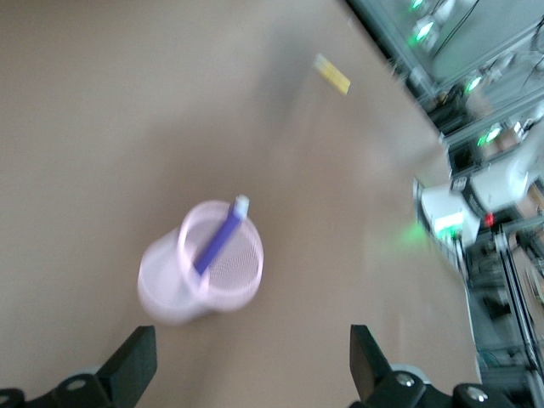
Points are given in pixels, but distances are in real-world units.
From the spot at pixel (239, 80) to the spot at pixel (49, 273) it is 458mm.
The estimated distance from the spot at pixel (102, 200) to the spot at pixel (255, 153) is 269mm.
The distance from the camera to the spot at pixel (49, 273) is 291mm.
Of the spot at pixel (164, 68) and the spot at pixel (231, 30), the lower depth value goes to the spot at pixel (164, 68).
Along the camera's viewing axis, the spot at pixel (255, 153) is 555mm out.
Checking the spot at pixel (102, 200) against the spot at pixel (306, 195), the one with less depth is the spot at pixel (102, 200).
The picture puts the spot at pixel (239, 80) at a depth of 613mm.
